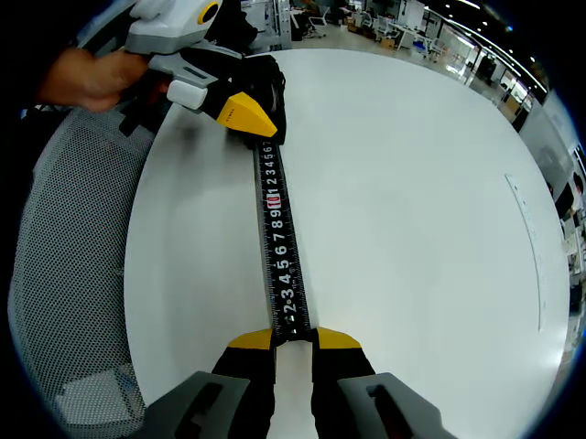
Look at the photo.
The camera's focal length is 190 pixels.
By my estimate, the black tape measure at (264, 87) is 14 centimeters from the camera.
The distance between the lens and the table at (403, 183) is 16 centimeters.
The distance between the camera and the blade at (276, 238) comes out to 13 centimeters.
